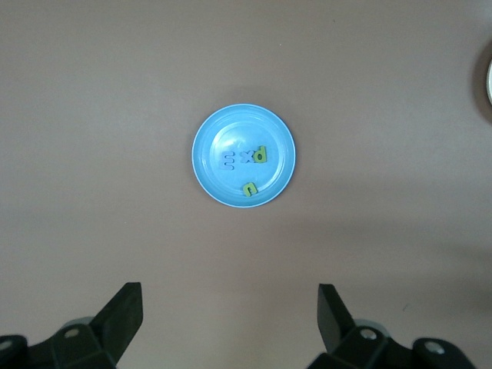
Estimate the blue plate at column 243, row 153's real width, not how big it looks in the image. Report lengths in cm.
Approximately 19.8 cm.
